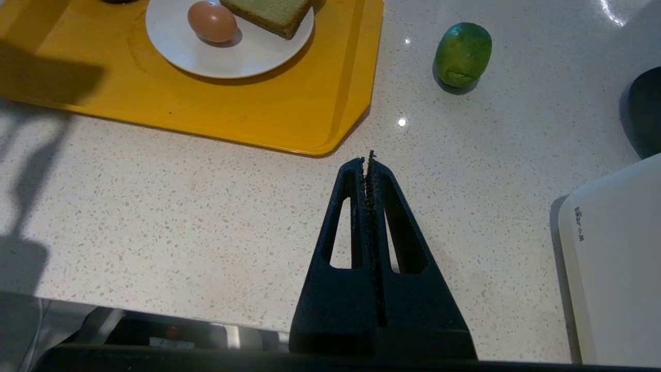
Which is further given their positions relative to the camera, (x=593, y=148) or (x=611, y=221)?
(x=593, y=148)

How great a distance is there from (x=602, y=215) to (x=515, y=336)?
0.386ft

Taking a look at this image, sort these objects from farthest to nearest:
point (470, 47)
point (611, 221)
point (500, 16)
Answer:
point (500, 16) > point (470, 47) > point (611, 221)

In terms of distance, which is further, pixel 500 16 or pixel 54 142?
pixel 500 16

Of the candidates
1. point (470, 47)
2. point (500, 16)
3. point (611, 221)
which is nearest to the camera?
point (611, 221)

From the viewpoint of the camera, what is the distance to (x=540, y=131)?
0.337 metres

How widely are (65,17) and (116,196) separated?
0.254 meters

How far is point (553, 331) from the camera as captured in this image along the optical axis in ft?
0.889

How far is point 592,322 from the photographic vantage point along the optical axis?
25.2cm

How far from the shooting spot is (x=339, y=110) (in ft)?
1.063

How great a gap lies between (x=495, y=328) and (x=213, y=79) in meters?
0.360

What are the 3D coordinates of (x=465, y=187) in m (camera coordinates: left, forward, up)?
(-0.126, 0.314, 0.000)

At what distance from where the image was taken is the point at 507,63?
1.212ft

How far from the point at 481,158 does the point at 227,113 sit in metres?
0.258

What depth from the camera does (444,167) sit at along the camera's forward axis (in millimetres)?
321

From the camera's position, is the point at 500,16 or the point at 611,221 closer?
the point at 611,221

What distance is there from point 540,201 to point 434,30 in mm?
223

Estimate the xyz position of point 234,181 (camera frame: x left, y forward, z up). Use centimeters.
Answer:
(9.1, 31.2, 0.6)

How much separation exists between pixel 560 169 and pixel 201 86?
1.232 ft

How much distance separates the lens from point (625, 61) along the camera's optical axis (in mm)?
373

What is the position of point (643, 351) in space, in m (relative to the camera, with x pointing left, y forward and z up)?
(-0.209, 0.220, -0.109)

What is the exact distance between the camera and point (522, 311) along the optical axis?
0.275 metres

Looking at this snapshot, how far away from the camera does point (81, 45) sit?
37.1cm
